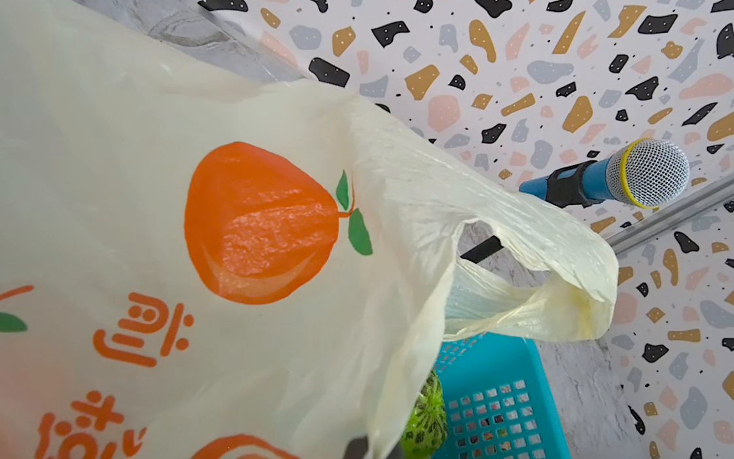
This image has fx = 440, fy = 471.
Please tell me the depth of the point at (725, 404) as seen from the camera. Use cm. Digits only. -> 68.4
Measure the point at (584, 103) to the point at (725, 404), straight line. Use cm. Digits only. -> 49.9
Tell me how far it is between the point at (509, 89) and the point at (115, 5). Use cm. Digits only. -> 48.2
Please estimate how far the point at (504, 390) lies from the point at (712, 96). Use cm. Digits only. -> 55.6
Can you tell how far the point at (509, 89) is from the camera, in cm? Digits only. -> 61.4
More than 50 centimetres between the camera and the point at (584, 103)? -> yes
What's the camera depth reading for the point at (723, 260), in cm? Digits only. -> 74.7
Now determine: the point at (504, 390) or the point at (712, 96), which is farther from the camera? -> point at (712, 96)
